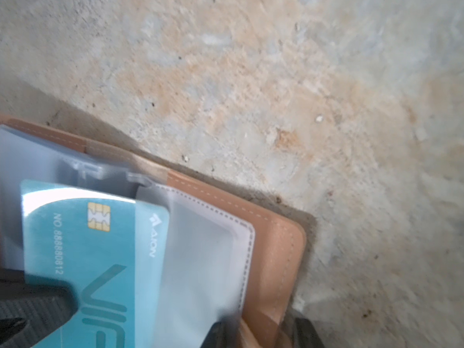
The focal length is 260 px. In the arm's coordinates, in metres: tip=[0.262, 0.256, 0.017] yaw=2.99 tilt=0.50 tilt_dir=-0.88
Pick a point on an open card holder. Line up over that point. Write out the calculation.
Open card holder: pixel (275, 250)
Where the gripper would land: (263, 331)
Offset right in the picture ~ 0.004 m
Offset up in the picture ~ 0.029 m
Picture right, in the arm's axes = (cos(yaw), sin(yaw)) = (cos(2.99), sin(2.99)) = (-0.989, 0.151)
Picture up, in the arm's axes = (-sin(yaw), cos(yaw)) = (-0.151, -0.989)
Move = offset right * picture right + offset up * picture up = 0.004 * (-0.989, 0.151) + 0.029 * (-0.151, -0.989) = (-0.008, -0.028) m
New position = tip + move = (0.262, 0.256) + (-0.008, -0.028) = (0.254, 0.228) m
Length of the move = sqrt((-0.008)**2 + (-0.028)**2) = 0.029 m
Already lined up (within 0.02 m)? 0.029 >= 0.02, so no
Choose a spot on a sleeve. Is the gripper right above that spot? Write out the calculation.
Sleeve: pixel (198, 258)
Where the gripper would land: (263, 331)
Offset right in the picture ~ -0.028 m
Offset up in the picture ~ 0.021 m
Picture right, in the arm's axes = (cos(yaw), sin(yaw)) = (cos(2.99), sin(2.99)) = (-0.989, 0.151)
Picture up, in the arm's axes = (-sin(yaw), cos(yaw)) = (-0.151, -0.989)
Move = offset right * picture right + offset up * picture up = -0.028 * (-0.989, 0.151) + 0.021 * (-0.151, -0.989) = (0.025, -0.025) m
New position = tip + move = (0.262, 0.256) + (0.025, -0.025) = (0.287, 0.231) m
Length of the move = sqrt(0.025**2 + (-0.025)**2) = 0.035 m
Lined up (within 0.02 m)? 0.035 >= 0.02, so no
